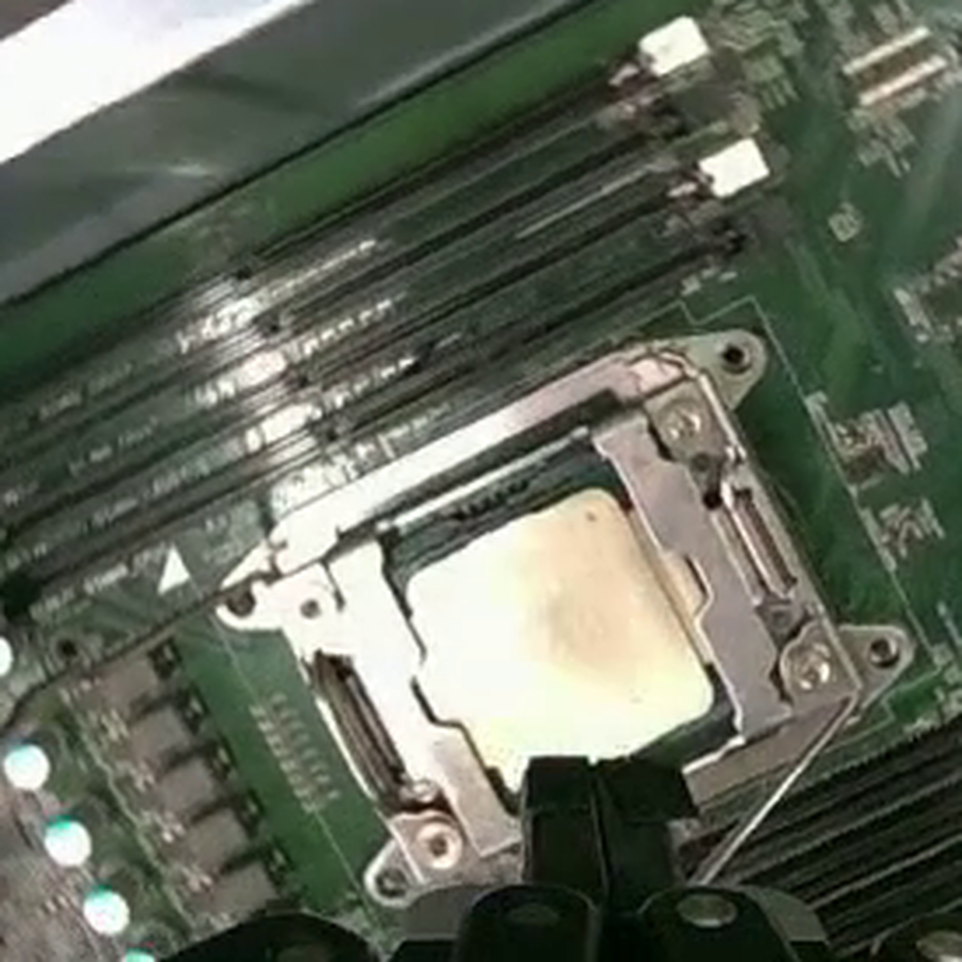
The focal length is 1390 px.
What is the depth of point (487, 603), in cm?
23.3
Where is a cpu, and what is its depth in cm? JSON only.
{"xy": [571, 638], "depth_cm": 23.2}
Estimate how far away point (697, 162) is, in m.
0.221
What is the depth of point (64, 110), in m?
0.084
